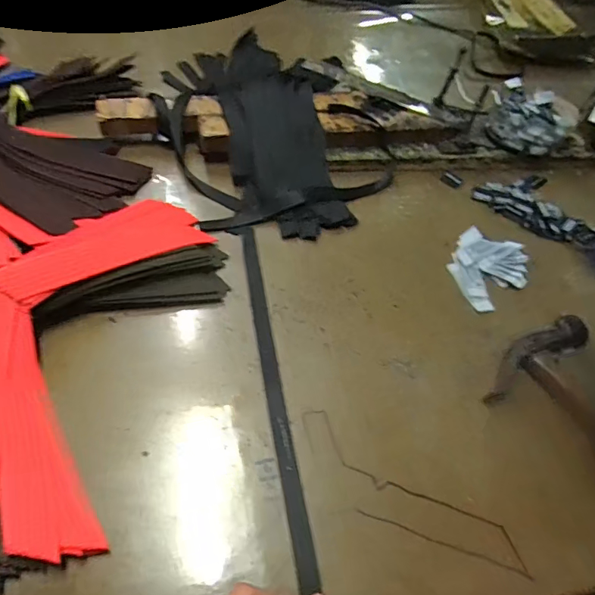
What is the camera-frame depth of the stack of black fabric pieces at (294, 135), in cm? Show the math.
Edges: (244, 33), (316, 240)
True size across the line of sight: about 25.0 cm
Size in the image = sqrt((316 - 244)^2 + (240 - 33)^2) = 219 px
Focal length: about 450 px
Depth = focal length * true size / size in the image = 450 * 25.0 / 219 = 51.4 cm
